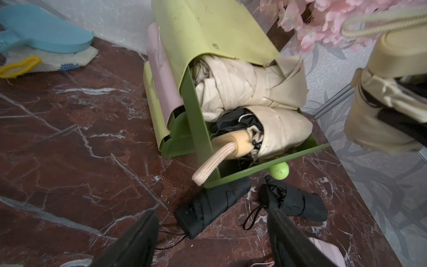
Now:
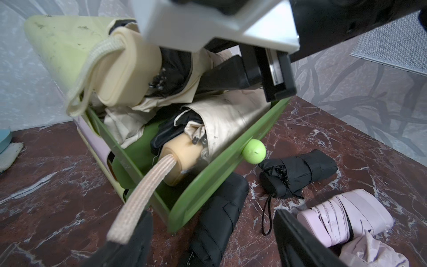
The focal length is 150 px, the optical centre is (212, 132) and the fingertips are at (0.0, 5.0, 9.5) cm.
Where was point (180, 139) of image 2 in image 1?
[243, 135]
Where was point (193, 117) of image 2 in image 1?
[255, 123]
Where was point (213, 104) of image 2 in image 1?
[271, 121]
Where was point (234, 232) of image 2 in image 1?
[224, 213]
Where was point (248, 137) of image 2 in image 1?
[285, 160]
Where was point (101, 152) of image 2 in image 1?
[170, 102]
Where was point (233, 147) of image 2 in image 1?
[274, 161]
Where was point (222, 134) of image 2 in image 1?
[271, 146]
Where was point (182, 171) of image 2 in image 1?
[234, 157]
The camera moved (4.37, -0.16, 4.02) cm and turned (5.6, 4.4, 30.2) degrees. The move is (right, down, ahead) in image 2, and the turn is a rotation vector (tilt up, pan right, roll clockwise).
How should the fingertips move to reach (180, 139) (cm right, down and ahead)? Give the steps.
Same point in image 1: (243, 135)
Lens distortion: small
Without the rotation = (243, 135) rotated by (-5.6, -4.4, -30.2) degrees = (233, 136)
Parallax in x = 233 - 180 = 53 px
Pixels from centre = 233 - 212 = 21 px
Depth = (focal length · move right - pixels from centre · move ahead) / parallax = (150 · 4.37 - 21 · 4.02) / 53 = (655.5 - 84.42) / 53 = 571.08 / 53 = 10.8 cm
Right of the camera = (x - centre x) · depth / focal length = (180 - 212) · 10.8 / 150 = -2.3 cm
Down from the camera = (y - centre y) · depth / focal length = (139 - 132) · 10.8 / 150 = 0.5 cm
From the fingertips = (right, down, depth) - fingertips = (-2.3, 0.5, 10.8) - (0.0, 5.0, 9.5) = (-2.3, -4.5, 1.3) cm
Between the fingers? no
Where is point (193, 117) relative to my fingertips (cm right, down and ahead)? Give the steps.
Same point in image 1: (255, 123)
Lens distortion: small
Without the rotation = (255, 123) rotated by (-5.6, -4.4, -30.2) degrees = (237, 120)
Parallax in x = 237 - 193 = 44 px
Pixels from centre = 237 - 212 = 25 px
Depth = (focal length · move right - pixels from centre · move ahead) / parallax = (150 · 4.37 - 25 · 4.02) / 44 = (655.5 - 100.5) / 44 = 555 / 44 = 12.6 cm
Right of the camera = (x - centre x) · depth / focal length = (193 - 212) · 12.6 / 150 = -1.6 cm
Down from the camera = (y - centre y) · depth / focal length = (117 - 132) · 12.6 / 150 = -1.3 cm
From the fingertips = (right, down, depth) - fingertips = (-1.6, -1.3, 12.6) - (0.0, 5.0, 9.5) = (-1.6, -6.3, 3.1) cm
Between the fingers? no
